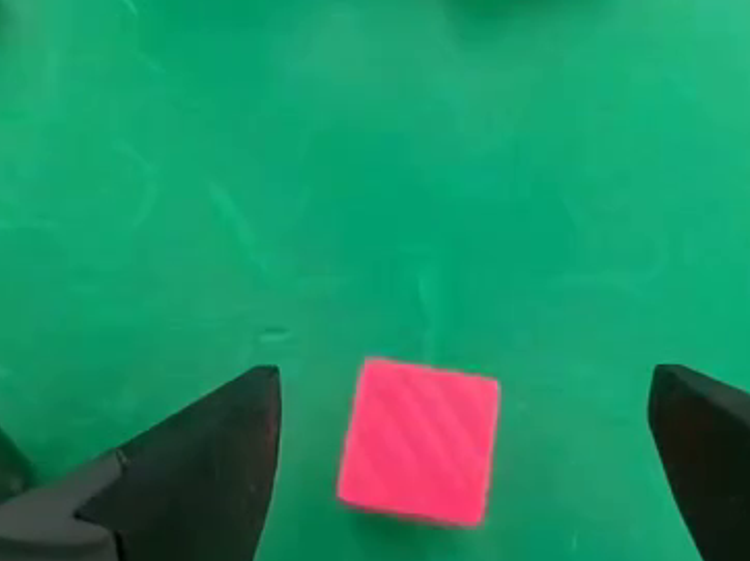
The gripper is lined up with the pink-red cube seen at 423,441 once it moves 0.007 meters to the left and 0.017 meters down.
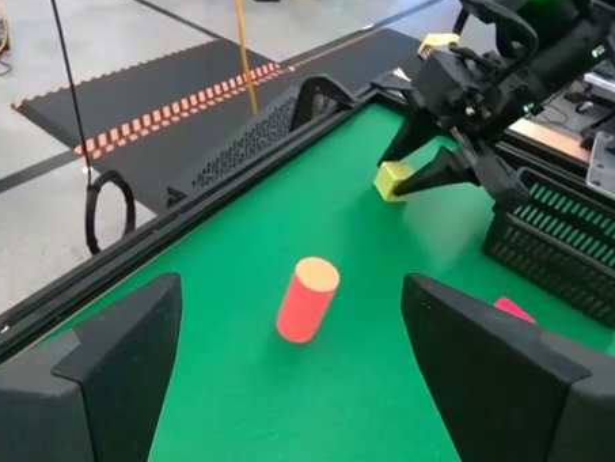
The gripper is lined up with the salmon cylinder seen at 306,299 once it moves 0.026 meters to the right and 0.091 meters down.
